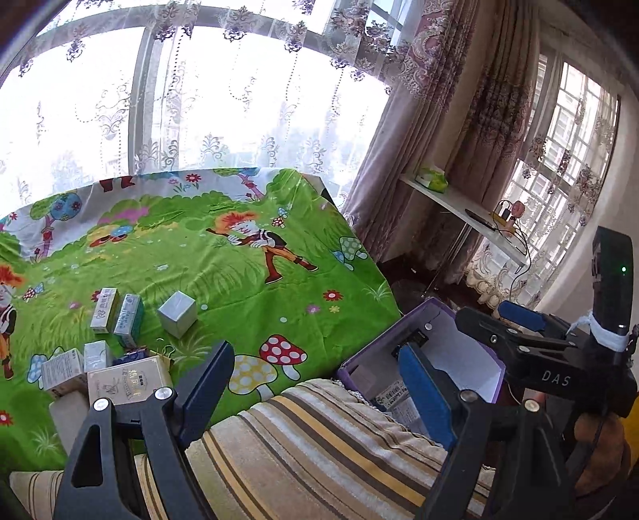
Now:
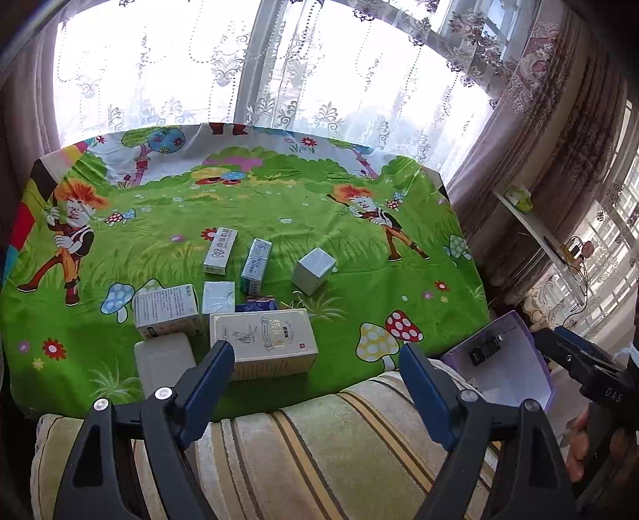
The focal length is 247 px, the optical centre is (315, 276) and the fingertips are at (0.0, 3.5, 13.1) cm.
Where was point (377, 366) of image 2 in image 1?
[251, 398]
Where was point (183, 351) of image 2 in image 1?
[79, 406]
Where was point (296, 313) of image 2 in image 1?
[150, 360]
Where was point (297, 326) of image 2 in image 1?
[150, 373]
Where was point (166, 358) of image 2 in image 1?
[70, 413]
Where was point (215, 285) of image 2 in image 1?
[91, 346]
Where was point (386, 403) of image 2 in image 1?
[233, 441]
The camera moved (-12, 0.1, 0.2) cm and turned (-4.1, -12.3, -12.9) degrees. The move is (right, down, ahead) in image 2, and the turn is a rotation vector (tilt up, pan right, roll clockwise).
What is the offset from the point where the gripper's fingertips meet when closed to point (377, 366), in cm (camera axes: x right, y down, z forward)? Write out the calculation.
In image 1: (251, 398)
Lens distortion: too large to triangulate
Depth ≈ 27.8 cm
Right of the camera ≈ 7.5 cm
Down from the camera ≈ 10.9 cm
From the fingertips = (right, down, depth) − fingertips = (7.5, 10.9, 27.8) − (0.0, 3.5, 13.1) = (7.5, 7.4, 14.7) cm
Is that point where the fingertips would close? no
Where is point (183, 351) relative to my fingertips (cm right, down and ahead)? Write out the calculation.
In image 1: (79, 406)
Lens distortion: too large to triangulate
Depth ≈ 20.6 cm
Right of the camera ≈ -12.7 cm
Down from the camera ≈ 7.2 cm
From the fingertips = (right, down, depth) − fingertips = (-12.7, 7.2, 20.6) − (0.0, 3.5, 13.1) = (-12.7, 3.7, 7.5) cm
Is that point where the fingertips would close? no
